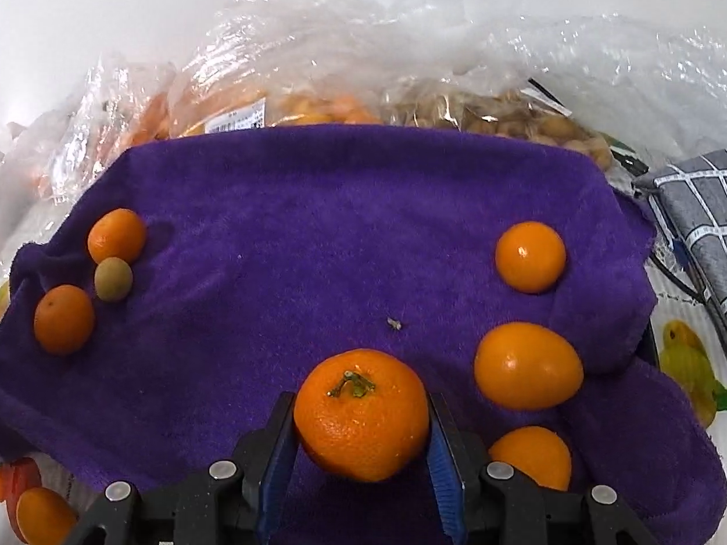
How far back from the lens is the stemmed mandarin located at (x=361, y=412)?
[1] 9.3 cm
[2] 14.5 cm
1
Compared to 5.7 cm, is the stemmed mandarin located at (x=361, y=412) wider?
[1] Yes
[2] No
2
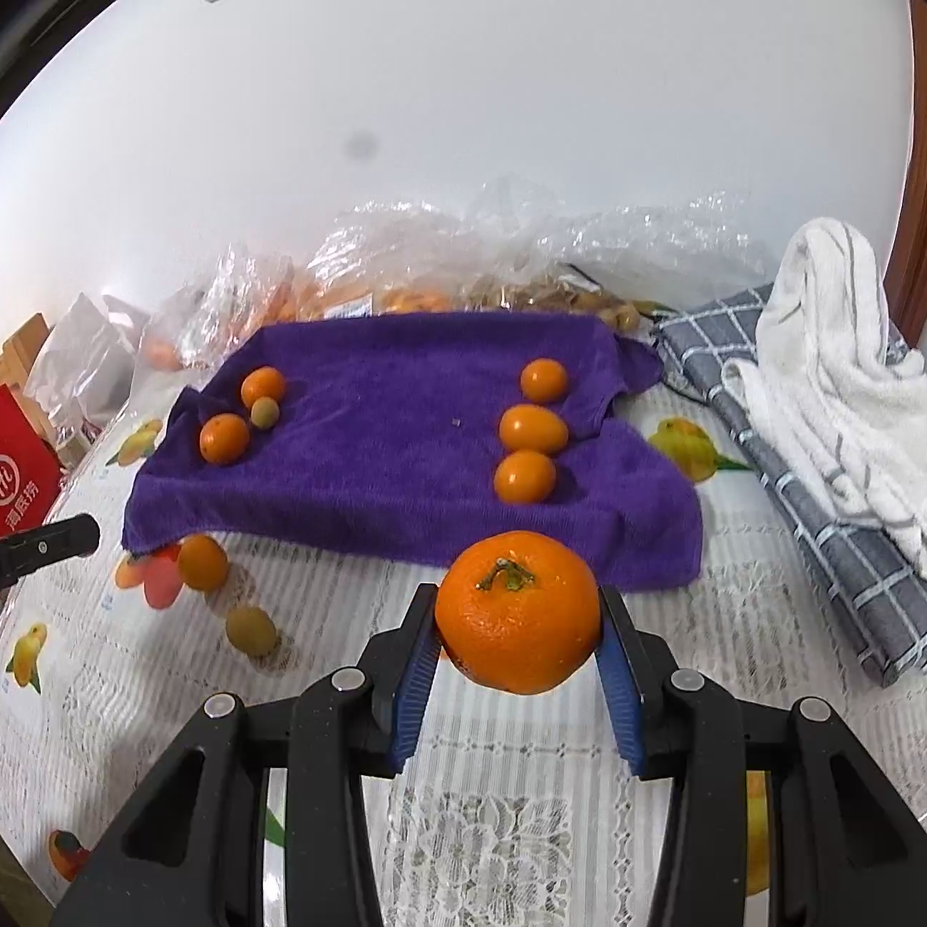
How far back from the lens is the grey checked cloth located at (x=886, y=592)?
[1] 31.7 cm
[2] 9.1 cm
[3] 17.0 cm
3
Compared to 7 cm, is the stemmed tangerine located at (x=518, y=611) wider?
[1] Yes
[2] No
2
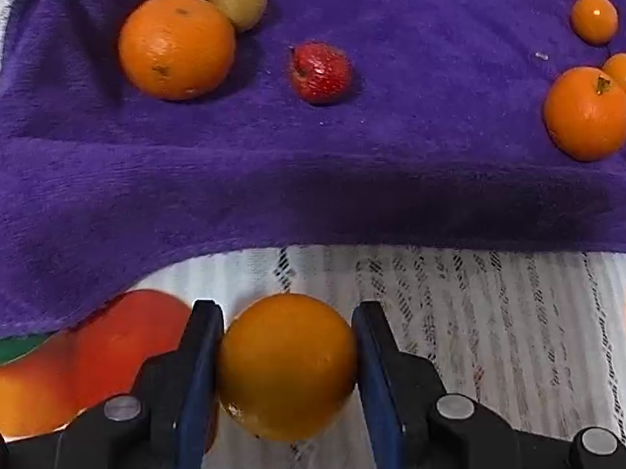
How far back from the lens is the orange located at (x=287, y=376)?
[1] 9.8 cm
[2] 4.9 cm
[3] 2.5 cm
1
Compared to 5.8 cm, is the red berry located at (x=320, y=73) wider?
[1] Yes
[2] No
2
